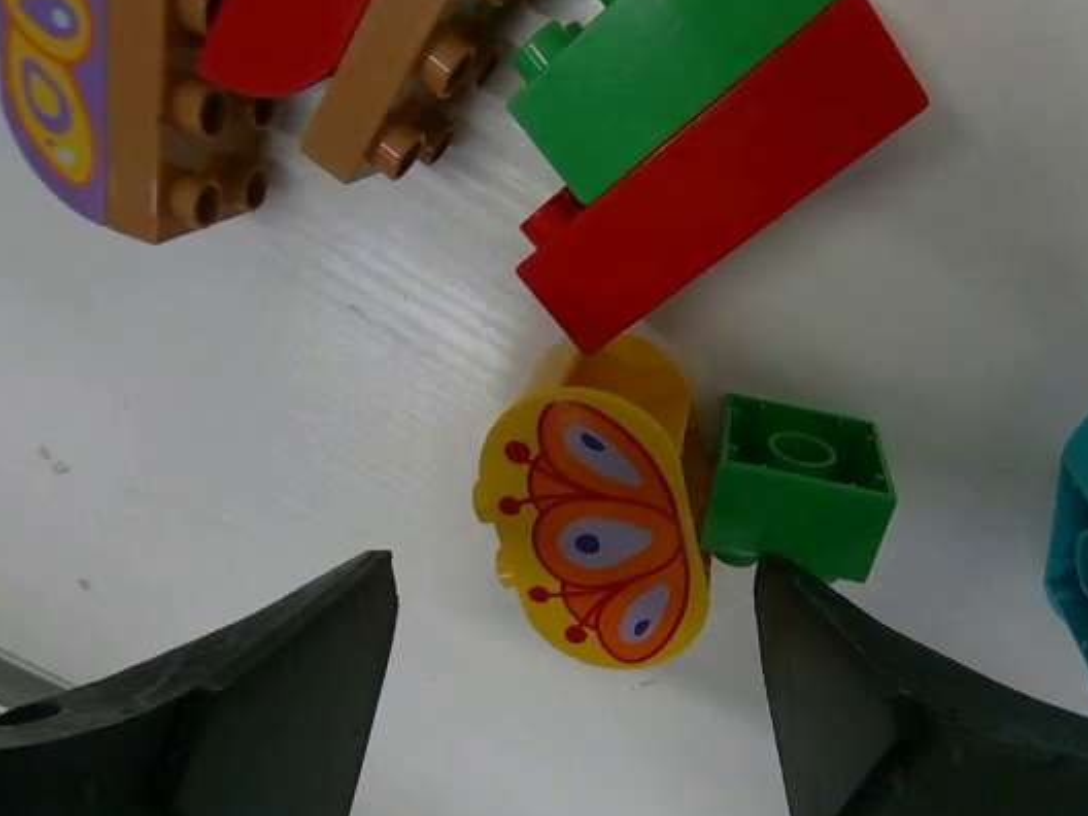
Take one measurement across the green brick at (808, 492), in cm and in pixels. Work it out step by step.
Real size: about 3.1 cm
Endpoints: (716, 476), (892, 508)
Size in the image = sqrt((892 - 716)^2 + (508 - 476)^2) = 179 px
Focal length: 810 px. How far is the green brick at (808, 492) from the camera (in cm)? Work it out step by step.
Depth = focal length * real size / size in the image = 810 * 3.1 / 179 = 14.0 cm
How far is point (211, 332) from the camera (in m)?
0.183
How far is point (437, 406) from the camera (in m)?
0.182
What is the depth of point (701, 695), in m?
0.210
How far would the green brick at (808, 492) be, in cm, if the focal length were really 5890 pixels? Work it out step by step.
Depth = focal length * real size / size in the image = 5890 * 3.1 / 179 = 102.0 cm
